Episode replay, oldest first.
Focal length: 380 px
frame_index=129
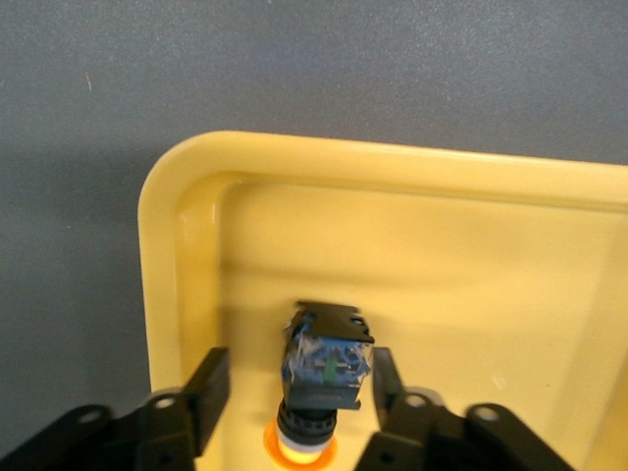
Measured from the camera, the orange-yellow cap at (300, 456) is 0.180 m away.
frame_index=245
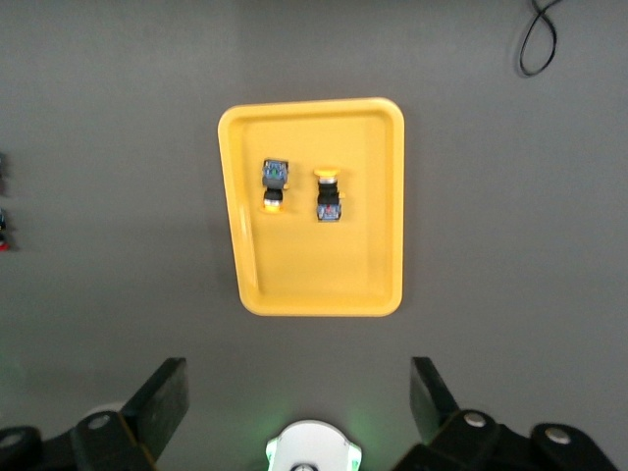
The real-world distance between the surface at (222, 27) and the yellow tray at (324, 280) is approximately 0.411 m.
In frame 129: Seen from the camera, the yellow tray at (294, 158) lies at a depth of 0.141 m.
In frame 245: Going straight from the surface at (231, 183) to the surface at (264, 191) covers 0.052 m.
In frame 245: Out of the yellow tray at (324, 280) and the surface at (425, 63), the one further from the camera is the yellow tray at (324, 280).
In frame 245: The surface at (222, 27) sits 0.535 m from the camera.
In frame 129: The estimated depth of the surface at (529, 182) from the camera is 0.144 m.
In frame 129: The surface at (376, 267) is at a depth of 0.186 m.
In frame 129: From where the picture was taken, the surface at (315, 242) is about 0.182 m away.
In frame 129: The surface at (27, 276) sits 0.191 m from the camera.
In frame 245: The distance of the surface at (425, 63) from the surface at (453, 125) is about 0.094 m.
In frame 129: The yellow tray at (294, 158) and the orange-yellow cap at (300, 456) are 0.139 m apart.
